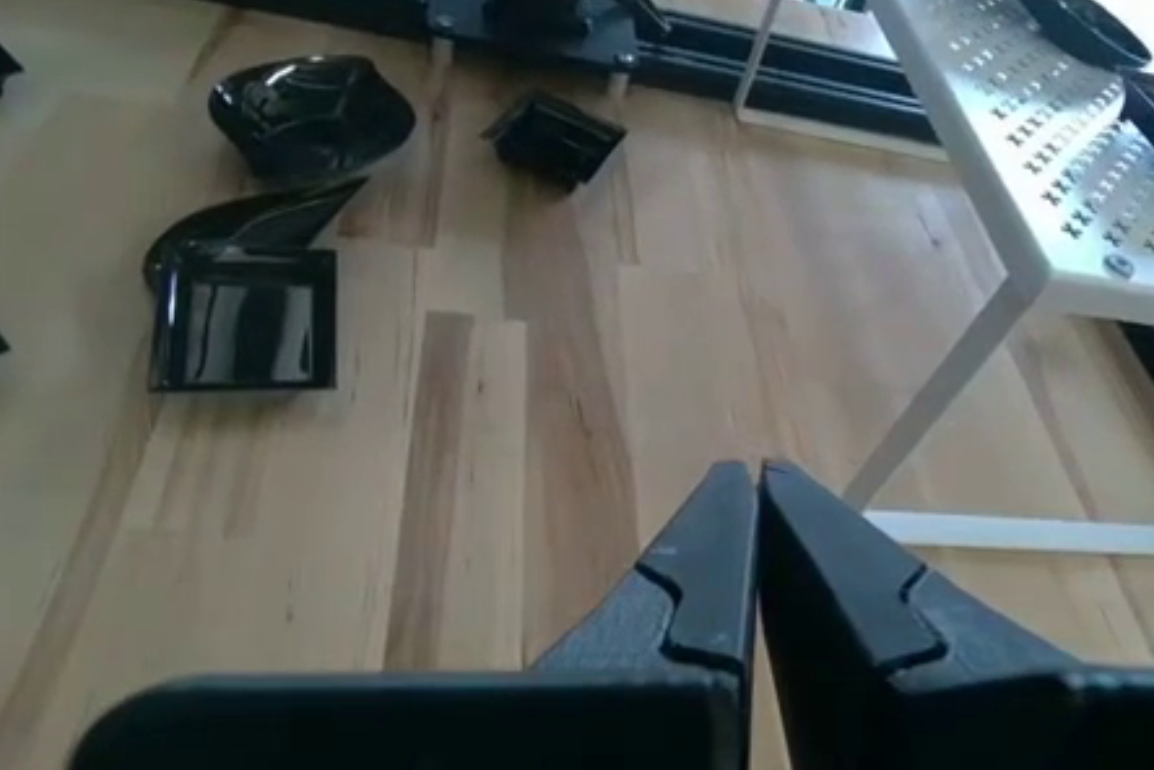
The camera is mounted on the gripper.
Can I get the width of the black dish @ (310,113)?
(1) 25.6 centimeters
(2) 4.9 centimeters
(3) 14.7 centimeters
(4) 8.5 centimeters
(4) 8.5 centimeters

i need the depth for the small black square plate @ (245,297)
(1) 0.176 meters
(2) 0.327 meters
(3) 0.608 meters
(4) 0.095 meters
(2) 0.327 meters

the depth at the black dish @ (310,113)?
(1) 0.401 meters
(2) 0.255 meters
(1) 0.401 meters

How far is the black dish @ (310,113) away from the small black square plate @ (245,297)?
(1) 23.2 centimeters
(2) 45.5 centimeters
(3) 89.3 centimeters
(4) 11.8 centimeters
(4) 11.8 centimeters

